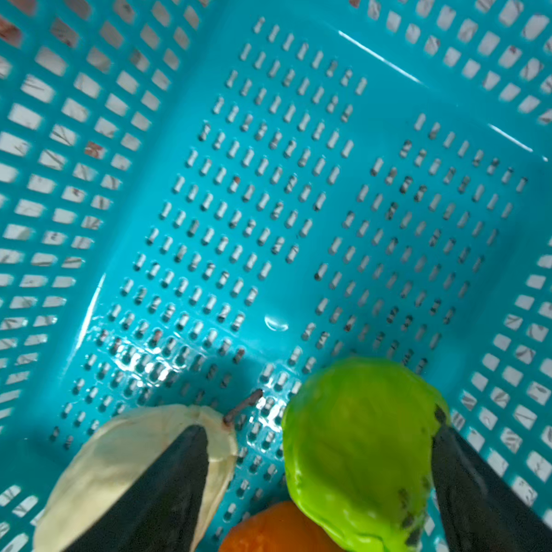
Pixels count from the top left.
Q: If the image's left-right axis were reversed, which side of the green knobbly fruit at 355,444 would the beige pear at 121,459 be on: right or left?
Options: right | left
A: right
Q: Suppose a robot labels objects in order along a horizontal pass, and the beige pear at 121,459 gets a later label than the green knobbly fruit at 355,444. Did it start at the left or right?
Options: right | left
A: right
